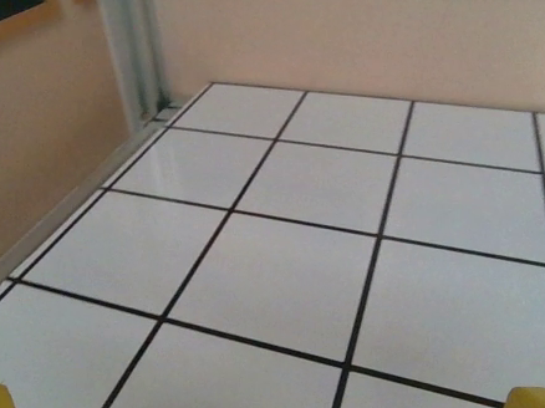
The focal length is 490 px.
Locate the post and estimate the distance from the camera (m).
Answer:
(130, 24), 0.473 m

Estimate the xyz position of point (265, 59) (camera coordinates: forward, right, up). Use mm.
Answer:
(482, -7, 139)

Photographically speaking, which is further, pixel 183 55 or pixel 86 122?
pixel 183 55

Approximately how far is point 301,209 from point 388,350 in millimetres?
122

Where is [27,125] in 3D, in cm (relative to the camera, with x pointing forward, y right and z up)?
(38.7, -19.5, 6.3)

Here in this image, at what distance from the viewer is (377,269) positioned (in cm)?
28.4

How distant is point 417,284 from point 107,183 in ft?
0.765

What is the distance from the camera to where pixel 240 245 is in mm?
305

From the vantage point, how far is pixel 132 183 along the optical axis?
14.44 inches

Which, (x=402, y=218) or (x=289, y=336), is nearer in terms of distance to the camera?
(x=289, y=336)

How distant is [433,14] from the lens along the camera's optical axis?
41.6cm

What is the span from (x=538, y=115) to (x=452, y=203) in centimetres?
15.9

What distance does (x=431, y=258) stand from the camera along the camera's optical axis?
290mm

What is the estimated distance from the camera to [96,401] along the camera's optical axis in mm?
220

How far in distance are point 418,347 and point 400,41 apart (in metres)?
0.289

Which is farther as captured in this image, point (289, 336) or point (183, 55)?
point (183, 55)

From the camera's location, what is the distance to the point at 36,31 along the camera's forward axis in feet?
1.263

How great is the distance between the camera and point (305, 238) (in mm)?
309
